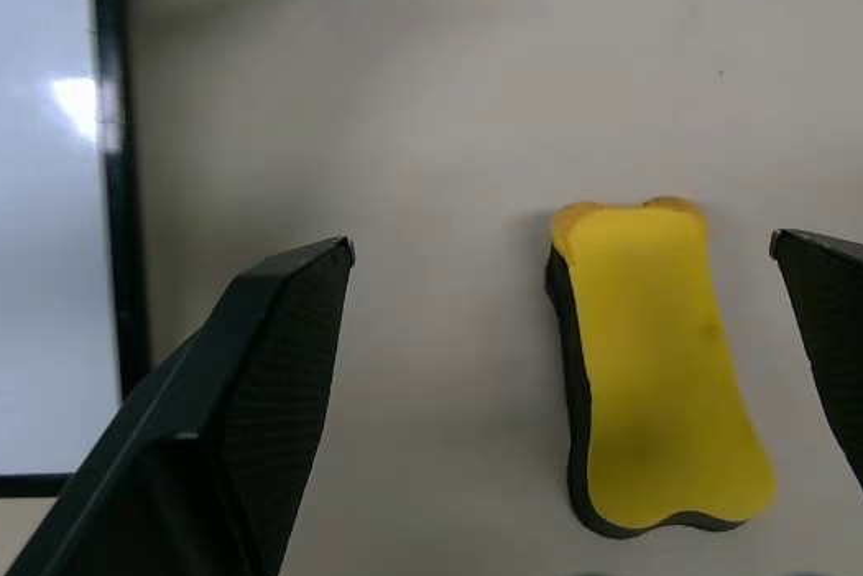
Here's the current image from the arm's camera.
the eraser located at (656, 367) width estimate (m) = 0.039
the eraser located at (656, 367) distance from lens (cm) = 14.7
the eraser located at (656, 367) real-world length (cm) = 7.2
